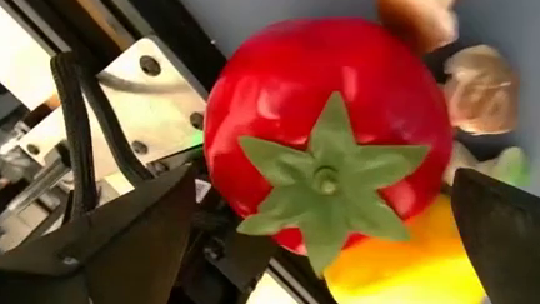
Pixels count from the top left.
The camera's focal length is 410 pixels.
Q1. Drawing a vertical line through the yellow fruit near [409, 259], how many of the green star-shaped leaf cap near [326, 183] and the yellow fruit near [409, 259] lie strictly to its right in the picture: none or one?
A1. none

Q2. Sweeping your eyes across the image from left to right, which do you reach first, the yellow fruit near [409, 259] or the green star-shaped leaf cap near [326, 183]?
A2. the green star-shaped leaf cap

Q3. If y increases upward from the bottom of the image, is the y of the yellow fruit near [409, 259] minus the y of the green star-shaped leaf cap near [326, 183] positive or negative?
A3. negative

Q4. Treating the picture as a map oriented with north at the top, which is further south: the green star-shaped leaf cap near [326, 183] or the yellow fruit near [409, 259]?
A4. the yellow fruit

